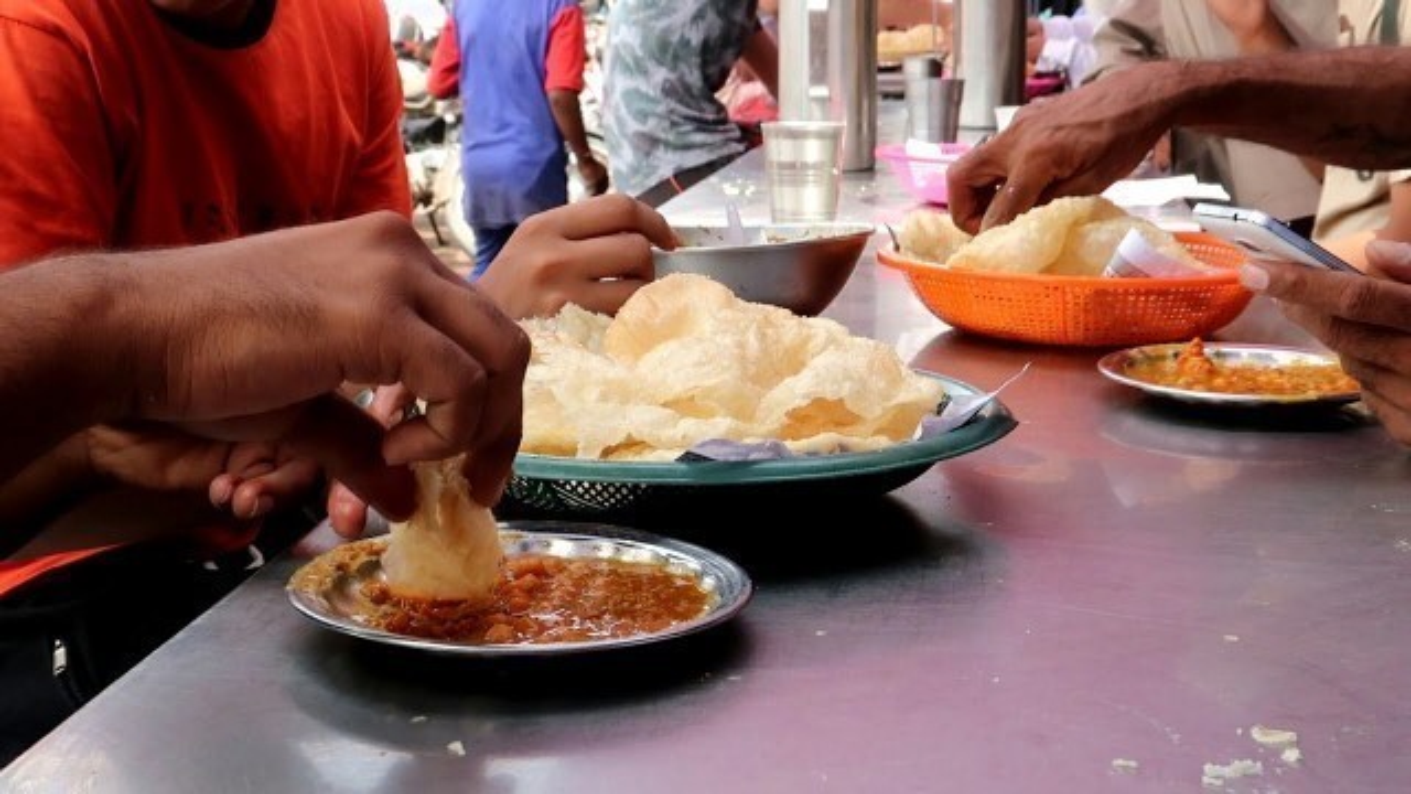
Please estimate how far the orange plastic basket at pixel <1085, 298> lies from the pink bowl at pixel <922, 170>.
Options: 0.4 m | 0.8 m
0.8 m
Please estimate how far the steel bowl at pixel <772, 261> lies from the large serving platter at pixel <748, 475>.
Options: 0.7 m | 0.4 m
0.4 m
Please estimate how far the point at <1284, 428> lies from the point at <614, 395>.
Options: 0.4 m | 0.3 m
0.4 m
Please estimate how far the point at <1295, 640> lies from the point at <181, 159>.
Options: 1.3 m | 0.8 m
0.8 m
Who is nearer to the camera, the steel bowl at pixel <772, 261> or the large serving platter?
Options: the steel bowl | the large serving platter
the large serving platter
If you measured from the camera, would the orange plastic basket at pixel <1085, 298> or the pink bowl at pixel <922, 170> be closer?
Options: the pink bowl | the orange plastic basket
the orange plastic basket
